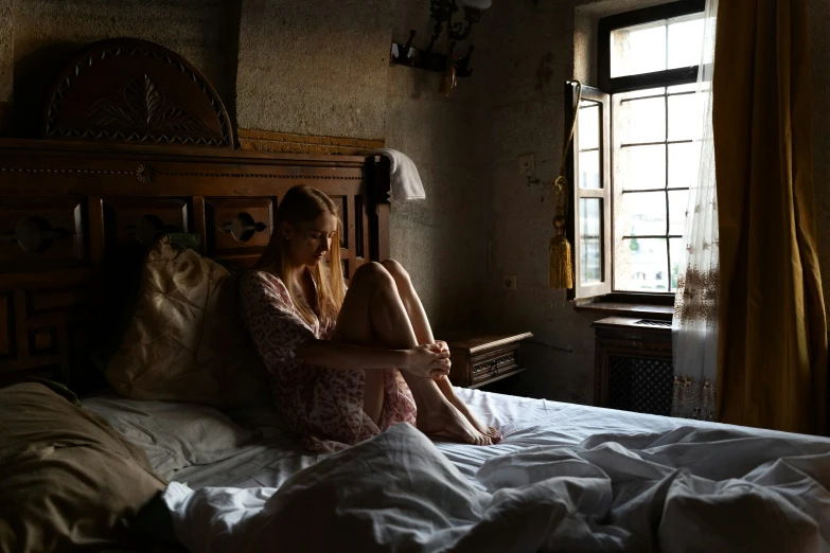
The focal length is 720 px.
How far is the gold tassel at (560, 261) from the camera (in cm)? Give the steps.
Endpoints: (560, 233), (560, 289)
Physical size ≈ 26.7 cm
Size in pixels = 289 − 233 = 56 px
Distance = focal length × physical size ÷ size in pixels = 720 × 26.7 ÷ 56 = 343.3 cm
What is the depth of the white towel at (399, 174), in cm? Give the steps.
Endpoints: (386, 147), (413, 201)
Physical size ≈ 25.7 cm
Size in pixels = √((413 − 386)² + (201 − 147)²) = 60 px
Distance = focal length × physical size ÷ size in pixels = 720 × 25.7 ÷ 60 = 308.4 cm
